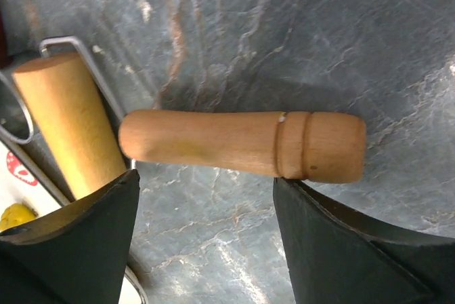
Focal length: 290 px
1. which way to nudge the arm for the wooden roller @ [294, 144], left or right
Right
